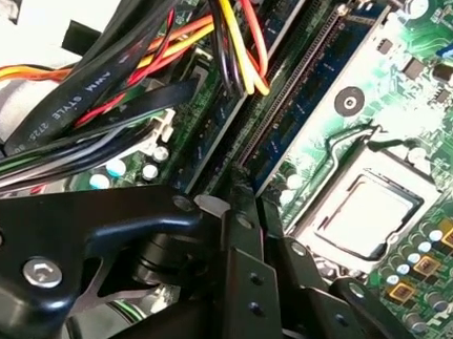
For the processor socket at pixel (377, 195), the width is 0.054 m.
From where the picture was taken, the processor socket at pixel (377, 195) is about 0.180 m away.
